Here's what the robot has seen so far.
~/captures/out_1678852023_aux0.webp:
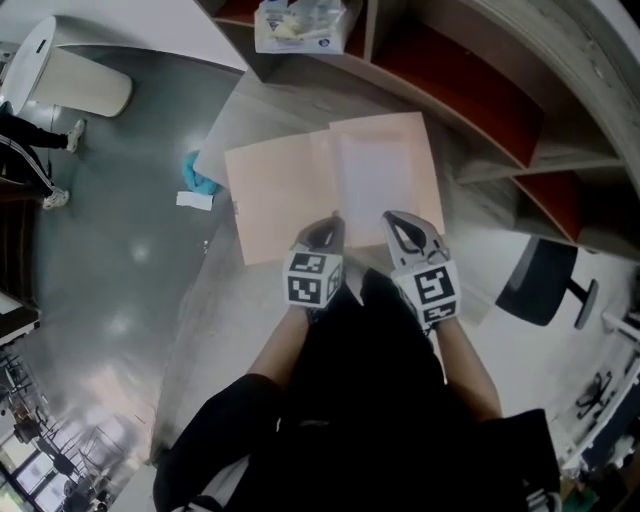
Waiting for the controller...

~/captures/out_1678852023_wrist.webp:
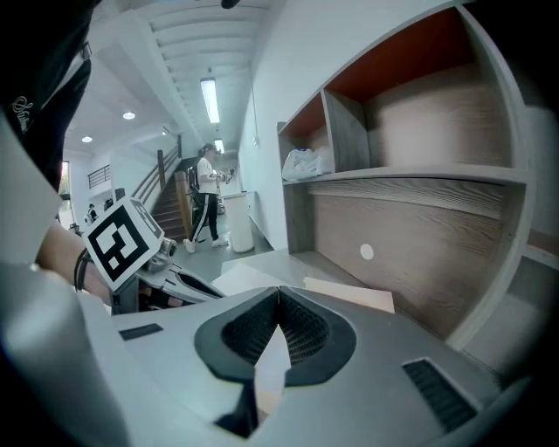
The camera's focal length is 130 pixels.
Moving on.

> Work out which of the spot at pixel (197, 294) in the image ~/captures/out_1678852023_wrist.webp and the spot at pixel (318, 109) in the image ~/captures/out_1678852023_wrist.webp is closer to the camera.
The spot at pixel (197, 294) in the image ~/captures/out_1678852023_wrist.webp
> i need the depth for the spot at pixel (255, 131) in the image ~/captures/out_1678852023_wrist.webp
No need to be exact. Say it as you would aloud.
One hundred forty-three centimetres
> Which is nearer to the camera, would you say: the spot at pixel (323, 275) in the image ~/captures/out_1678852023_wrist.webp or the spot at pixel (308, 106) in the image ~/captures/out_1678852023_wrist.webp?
The spot at pixel (308, 106) in the image ~/captures/out_1678852023_wrist.webp
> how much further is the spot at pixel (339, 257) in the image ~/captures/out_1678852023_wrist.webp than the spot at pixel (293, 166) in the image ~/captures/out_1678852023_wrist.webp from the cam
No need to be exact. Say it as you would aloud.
Ten centimetres
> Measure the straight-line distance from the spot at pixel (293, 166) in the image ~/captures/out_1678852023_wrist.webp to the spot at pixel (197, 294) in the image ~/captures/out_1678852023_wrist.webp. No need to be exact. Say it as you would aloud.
Thirty-eight centimetres
